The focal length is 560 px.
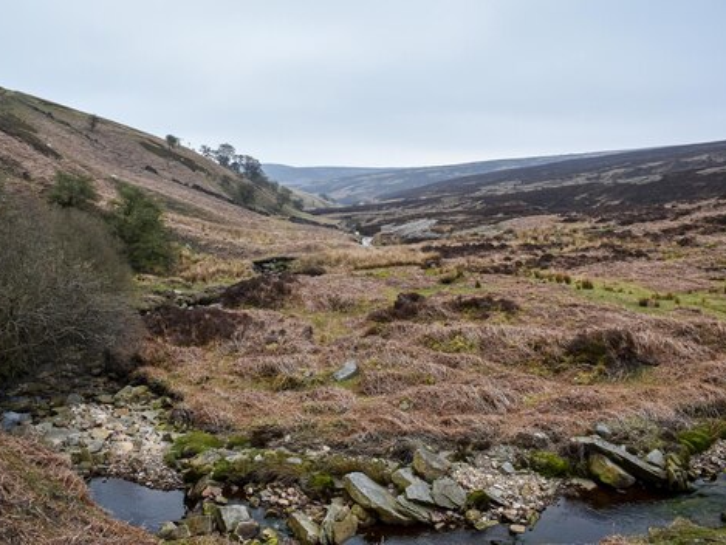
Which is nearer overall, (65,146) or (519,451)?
(519,451)

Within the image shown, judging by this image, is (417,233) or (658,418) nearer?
(658,418)

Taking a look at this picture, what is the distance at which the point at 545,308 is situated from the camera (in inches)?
980

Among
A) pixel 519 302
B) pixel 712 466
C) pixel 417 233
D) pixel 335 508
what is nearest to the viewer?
pixel 335 508

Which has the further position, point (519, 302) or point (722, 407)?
point (519, 302)

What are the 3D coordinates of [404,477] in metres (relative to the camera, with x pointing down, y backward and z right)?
(4.62, -12.63, 0.93)

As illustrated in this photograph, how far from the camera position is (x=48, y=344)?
60.3 ft

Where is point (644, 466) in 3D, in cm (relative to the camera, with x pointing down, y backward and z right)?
(449, -1317, 649)

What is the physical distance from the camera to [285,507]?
11863 mm

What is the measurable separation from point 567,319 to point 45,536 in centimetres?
2058

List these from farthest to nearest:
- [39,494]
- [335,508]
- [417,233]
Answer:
[417,233], [335,508], [39,494]

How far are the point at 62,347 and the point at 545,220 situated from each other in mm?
61843

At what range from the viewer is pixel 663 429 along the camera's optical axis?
1526cm

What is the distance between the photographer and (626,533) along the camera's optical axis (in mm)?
11212

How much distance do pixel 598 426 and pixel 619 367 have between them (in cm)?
469

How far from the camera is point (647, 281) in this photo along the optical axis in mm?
31848

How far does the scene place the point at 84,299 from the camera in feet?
61.4

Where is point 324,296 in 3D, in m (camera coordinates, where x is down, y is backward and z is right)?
(1.26, -29.11, -2.04)

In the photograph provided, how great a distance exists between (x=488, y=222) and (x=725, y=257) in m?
41.8

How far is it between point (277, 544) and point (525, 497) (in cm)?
558

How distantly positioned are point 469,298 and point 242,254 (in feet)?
96.9

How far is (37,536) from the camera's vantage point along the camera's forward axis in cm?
732

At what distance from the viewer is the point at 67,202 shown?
34.6 m
